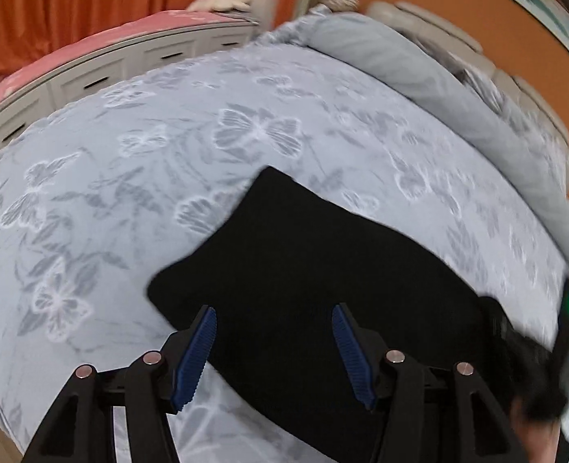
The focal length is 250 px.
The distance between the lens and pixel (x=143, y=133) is 28 cm.
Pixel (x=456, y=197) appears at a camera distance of 37 cm.
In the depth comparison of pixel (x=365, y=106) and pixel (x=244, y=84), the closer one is pixel (x=244, y=84).
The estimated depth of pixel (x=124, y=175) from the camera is 23 cm.
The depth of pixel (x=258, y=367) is 15 cm.
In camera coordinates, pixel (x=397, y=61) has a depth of 65 cm.
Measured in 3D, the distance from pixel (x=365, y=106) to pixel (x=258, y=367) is 55 cm.
